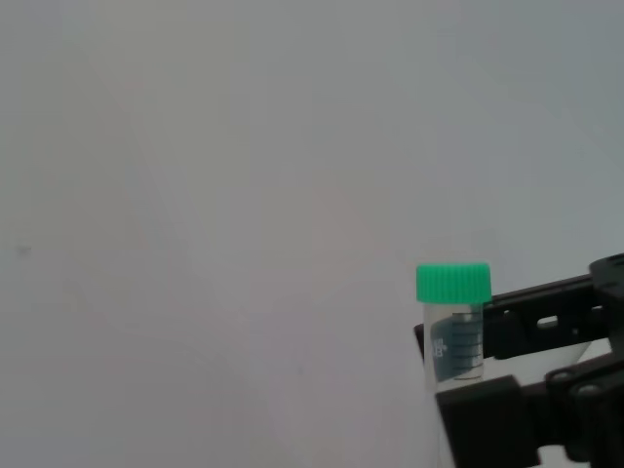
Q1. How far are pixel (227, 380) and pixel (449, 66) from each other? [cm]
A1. 27.2 cm.

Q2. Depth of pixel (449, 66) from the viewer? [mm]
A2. 437 mm.

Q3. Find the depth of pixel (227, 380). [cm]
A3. 35.8 cm.

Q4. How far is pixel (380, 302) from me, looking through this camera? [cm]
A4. 41.1 cm.

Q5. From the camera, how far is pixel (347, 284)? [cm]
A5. 39.9 cm.

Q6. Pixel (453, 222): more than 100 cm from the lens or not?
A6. Nope.

